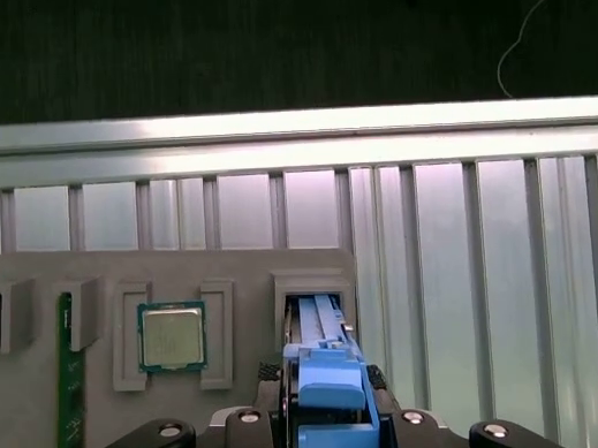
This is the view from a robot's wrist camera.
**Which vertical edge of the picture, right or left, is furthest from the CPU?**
right

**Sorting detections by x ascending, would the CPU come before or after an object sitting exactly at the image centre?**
before

